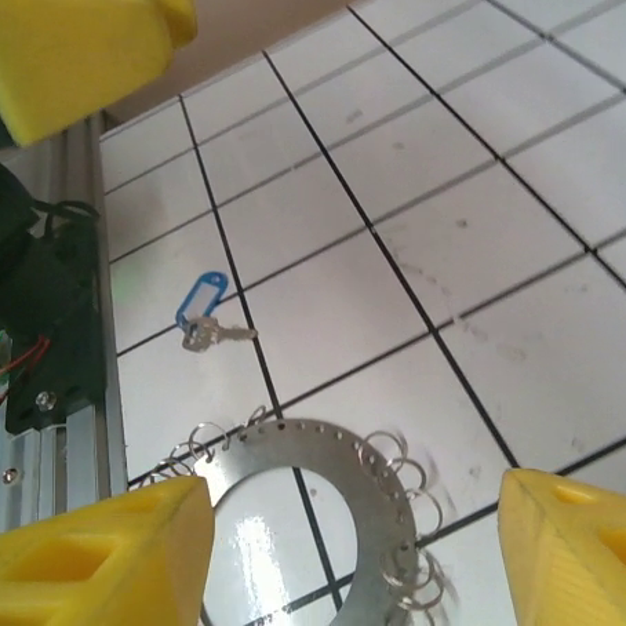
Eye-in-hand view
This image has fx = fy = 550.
Query: What is the remaining forward travel for the fingers to reach the key at (207, 316)?
A: 0.142 m
B: 0.261 m
C: 0.481 m
Result: B
Query: If you want to line up with the key at (207, 316), is it a left or a right move?
A: right
B: left
Result: B
